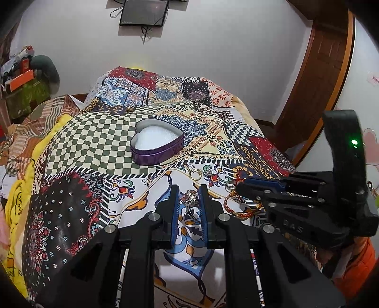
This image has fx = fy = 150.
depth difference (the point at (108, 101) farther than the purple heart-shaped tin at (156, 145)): 0.172m
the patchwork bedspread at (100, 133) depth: 0.260m
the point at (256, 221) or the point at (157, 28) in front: the point at (256, 221)
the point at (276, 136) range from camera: 1.930m
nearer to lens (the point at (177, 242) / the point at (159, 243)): the point at (159, 243)
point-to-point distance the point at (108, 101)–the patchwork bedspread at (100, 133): 0.232m
